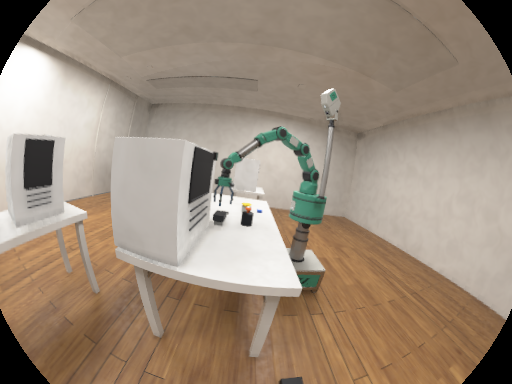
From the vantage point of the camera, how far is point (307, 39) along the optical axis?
1.660 metres

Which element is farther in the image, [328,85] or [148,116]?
[148,116]

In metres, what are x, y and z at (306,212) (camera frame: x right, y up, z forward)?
(0.453, -0.184, 1.469)

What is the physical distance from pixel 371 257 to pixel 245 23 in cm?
428.5

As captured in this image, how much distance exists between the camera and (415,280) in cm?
153.3

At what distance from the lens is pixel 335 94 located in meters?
1.239

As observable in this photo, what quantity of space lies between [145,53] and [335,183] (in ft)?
21.842

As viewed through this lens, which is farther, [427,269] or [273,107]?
[273,107]

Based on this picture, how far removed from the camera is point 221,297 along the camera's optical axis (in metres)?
1.328

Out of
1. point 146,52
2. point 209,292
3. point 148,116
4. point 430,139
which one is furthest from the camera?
point 148,116

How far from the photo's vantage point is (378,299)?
51.71 inches

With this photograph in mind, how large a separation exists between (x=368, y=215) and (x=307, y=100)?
381.3cm

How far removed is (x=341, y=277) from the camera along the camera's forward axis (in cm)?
184.2

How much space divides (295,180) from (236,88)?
344.1 cm

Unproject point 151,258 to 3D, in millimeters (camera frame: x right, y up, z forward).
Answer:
(-448, -285, 592)

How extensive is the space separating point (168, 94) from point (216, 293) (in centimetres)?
558.9

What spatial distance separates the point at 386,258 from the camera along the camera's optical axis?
7.820ft

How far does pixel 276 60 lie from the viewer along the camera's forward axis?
2.414 meters

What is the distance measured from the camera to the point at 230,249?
856 mm

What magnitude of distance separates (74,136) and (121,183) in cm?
421.8

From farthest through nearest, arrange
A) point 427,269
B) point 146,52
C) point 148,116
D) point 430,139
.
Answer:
point 148,116 > point 430,139 > point 146,52 > point 427,269

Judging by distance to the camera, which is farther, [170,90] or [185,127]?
[185,127]

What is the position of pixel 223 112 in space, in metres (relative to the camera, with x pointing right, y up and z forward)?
(-1.103, 2.697, 5.252)
